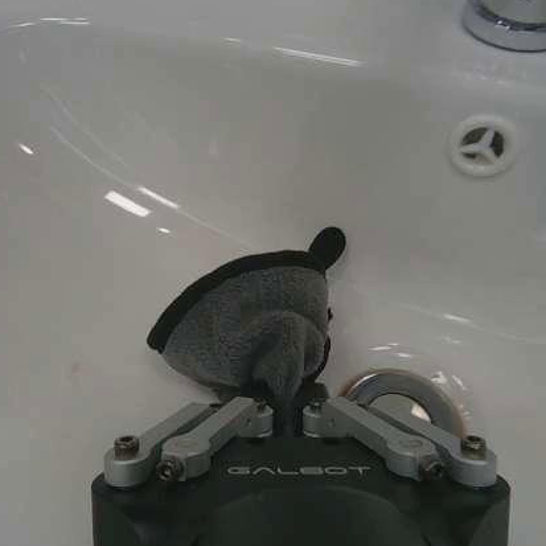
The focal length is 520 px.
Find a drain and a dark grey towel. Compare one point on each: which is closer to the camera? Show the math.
Drain: at (483, 143), depth ≈ 22.5 cm
Dark grey towel: at (245, 329), depth ≈ 19.5 cm
Comparison: 19.5 < 22.5
Closer: dark grey towel
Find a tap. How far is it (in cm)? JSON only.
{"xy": [521, 8], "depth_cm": 22.6}
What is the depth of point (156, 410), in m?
0.252
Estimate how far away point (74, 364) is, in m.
0.260
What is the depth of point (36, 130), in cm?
27.2
